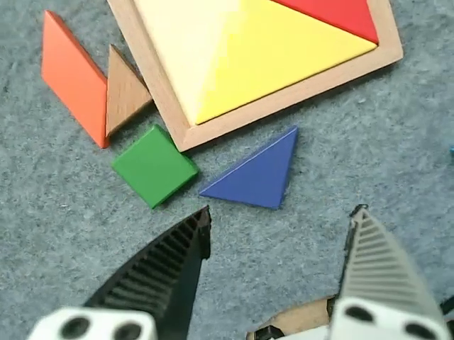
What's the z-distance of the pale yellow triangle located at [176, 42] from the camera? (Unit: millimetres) I'd say 163 mm.
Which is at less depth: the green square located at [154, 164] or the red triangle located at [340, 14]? The red triangle, by the look of it.
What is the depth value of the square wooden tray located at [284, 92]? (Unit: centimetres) About 15.9 cm from the camera.
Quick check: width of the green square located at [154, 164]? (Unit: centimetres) Looks like 3.5 cm.
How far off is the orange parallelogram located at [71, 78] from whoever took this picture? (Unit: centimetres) I'd estimate 16.7 cm.
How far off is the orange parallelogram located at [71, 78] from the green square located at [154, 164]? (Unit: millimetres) They're about 61 mm apart.
